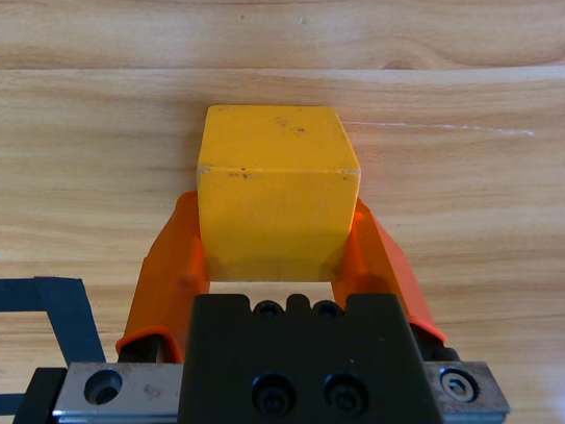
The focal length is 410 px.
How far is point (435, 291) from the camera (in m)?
0.177
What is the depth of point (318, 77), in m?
0.125
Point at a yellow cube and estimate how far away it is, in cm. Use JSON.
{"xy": [278, 171], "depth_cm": 10.3}
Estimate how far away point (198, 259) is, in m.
0.112
